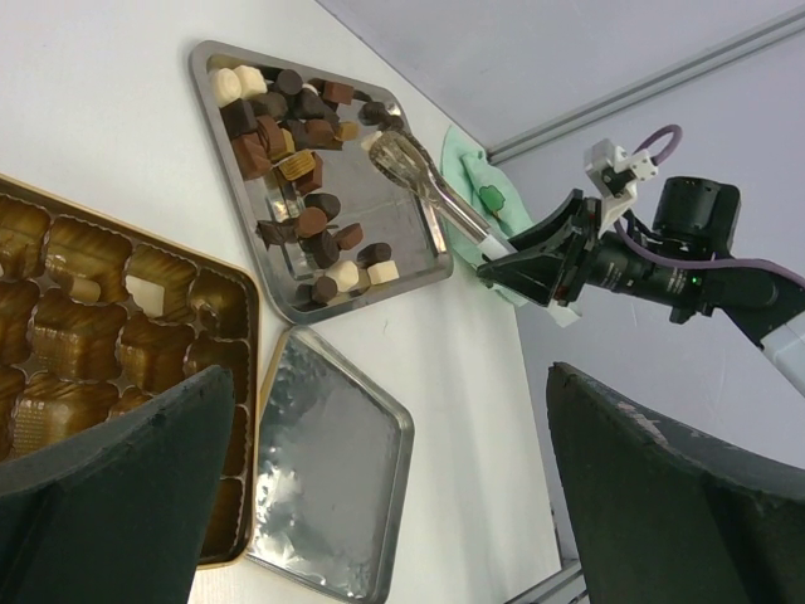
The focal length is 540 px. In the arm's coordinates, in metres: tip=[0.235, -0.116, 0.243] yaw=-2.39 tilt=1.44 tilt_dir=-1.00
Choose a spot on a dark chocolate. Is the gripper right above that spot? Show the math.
Dark chocolate: pixel (239, 118)
Going straight down, the gripper lands at: (25, 468)
Offset right in the image ~ 0.076 m
Offset up in the image ~ 0.291 m
Image right, in the arm's axes = (cos(yaw), sin(yaw)) = (cos(-2.39), sin(-2.39)) = (-0.731, -0.683)
Image up, in the arm's axes = (-sin(yaw), cos(yaw)) = (0.683, -0.731)
Move = offset right * image right + offset up * image up = 0.076 * (-0.731, -0.683) + 0.291 * (0.683, -0.731) = (0.143, -0.265) m
Target = tip + move = (0.235, -0.116) + (0.143, -0.265) = (0.378, -0.381) m
Distance to move = sqrt(0.143**2 + (-0.265)**2) = 0.301 m
Lined up (within 0.02 m)? 0.301 >= 0.02, so no
